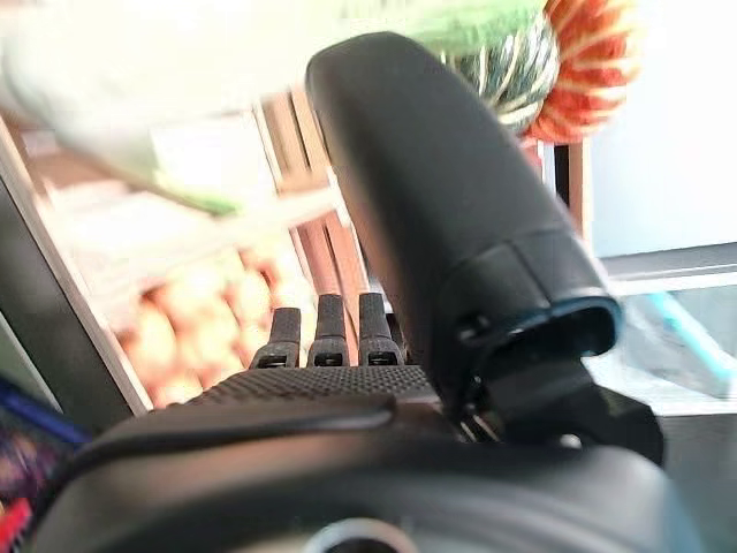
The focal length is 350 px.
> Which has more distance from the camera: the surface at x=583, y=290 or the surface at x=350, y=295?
the surface at x=350, y=295
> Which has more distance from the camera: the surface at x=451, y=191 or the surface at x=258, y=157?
the surface at x=258, y=157
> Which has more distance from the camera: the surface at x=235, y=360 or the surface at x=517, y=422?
the surface at x=235, y=360
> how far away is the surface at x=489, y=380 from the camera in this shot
57 mm
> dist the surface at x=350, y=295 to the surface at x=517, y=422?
561 mm
